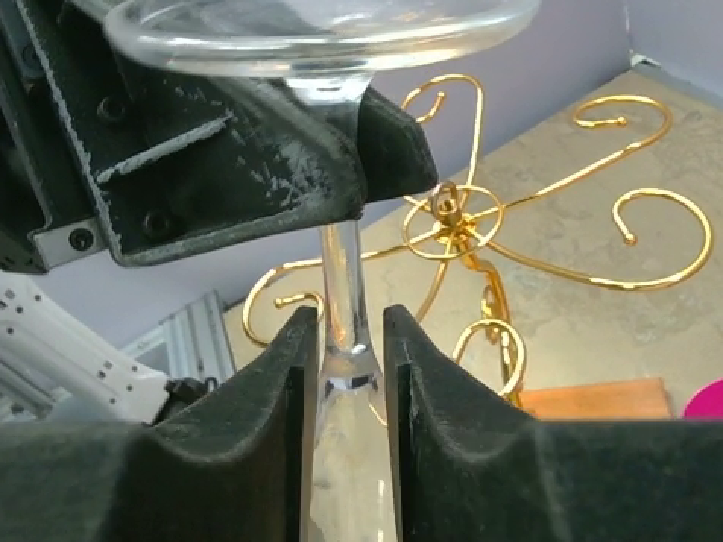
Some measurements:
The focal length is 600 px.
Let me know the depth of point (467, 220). Roughly 32.7 centimeters
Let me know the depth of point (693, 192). Roughly 68.1 centimeters
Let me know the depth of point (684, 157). Roughly 71.9 centimeters
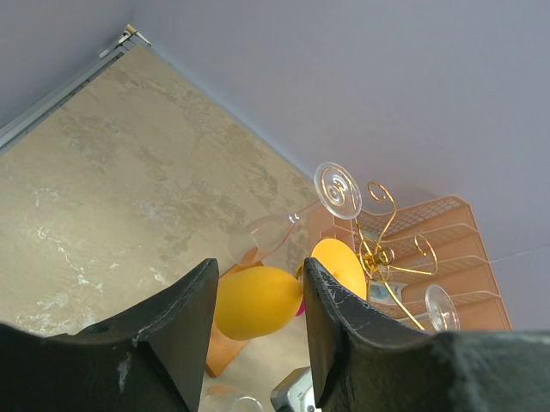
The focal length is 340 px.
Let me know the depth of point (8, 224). Roughly 45.5 centimeters
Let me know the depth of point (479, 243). Roughly 80.4 centimeters
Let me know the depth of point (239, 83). Roughly 79.8 centimeters
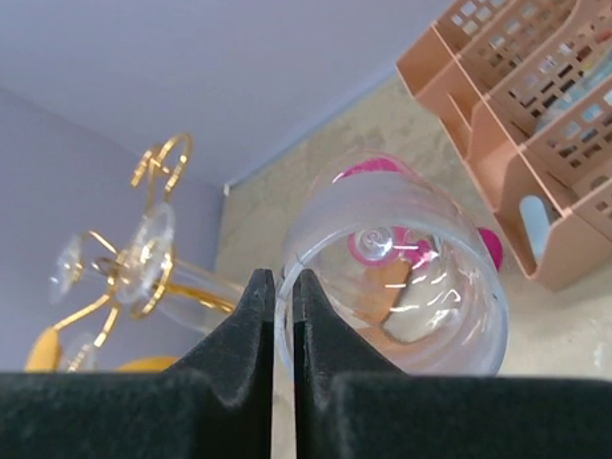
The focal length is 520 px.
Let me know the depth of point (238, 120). Roughly 95.8 centimeters
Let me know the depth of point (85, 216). Roughly 94.2 centimeters
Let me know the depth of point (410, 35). Roughly 77.1 centimeters
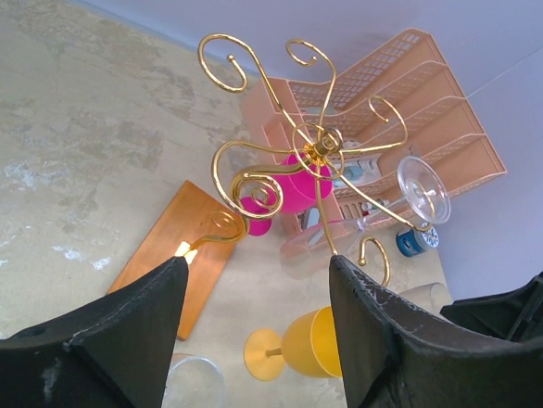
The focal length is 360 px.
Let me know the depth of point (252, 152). Roughly 70.7 centimeters
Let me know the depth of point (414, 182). Roughly 32.2 centimeters
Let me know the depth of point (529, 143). Roughly 81.6 centimeters
